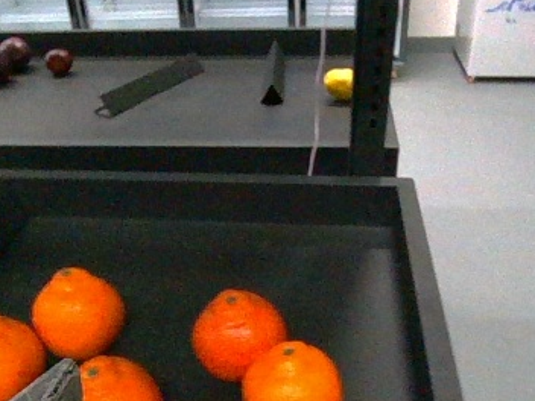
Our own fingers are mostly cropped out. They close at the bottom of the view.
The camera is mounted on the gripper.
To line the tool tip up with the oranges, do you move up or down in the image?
down
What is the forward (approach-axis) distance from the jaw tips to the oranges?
32.2 cm
